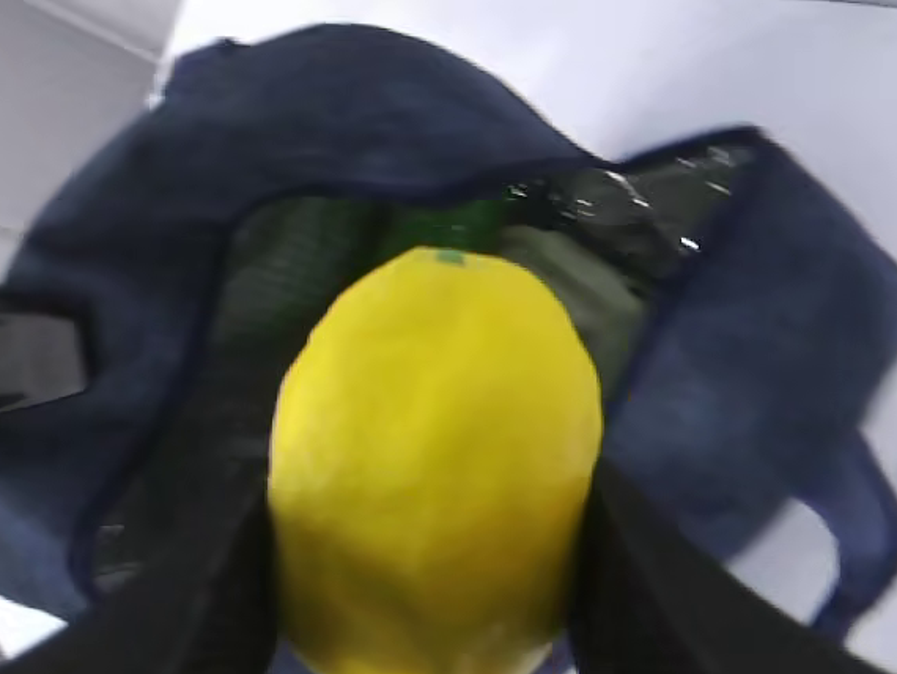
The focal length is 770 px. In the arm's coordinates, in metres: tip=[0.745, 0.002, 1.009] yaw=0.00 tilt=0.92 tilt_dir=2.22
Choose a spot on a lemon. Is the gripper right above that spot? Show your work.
Lemon: at (436, 473)
Where the gripper would land: (778, 534)
Error right in the picture ≈ 0.021 m, after correcting for the viewing angle (in raw pixels, the point is left of the landing spot)
Error up in the picture ≈ 0.003 m
Picture right, in the arm's axes = (cos(yaw), sin(yaw)) = (cos(0.00), sin(0.00)) = (1.000, 0.000)
Picture up, in the arm's axes = (-sin(yaw), cos(yaw)) = (0.000, 1.000)
Move = error right × picture right + error up × picture up = 0.021 × (1.000, 0.000) + 0.003 × (0.000, 1.000) = (0.021, 0.003) m
Target = tip + move = (0.745, 0.002) + (0.021, 0.003) = (0.766, 0.005) m
Distance to move = √(0.021² + 0.003²) = 0.021 m
Lined up (within 0.02 m)? 0.021 ≥ 0.02, so no
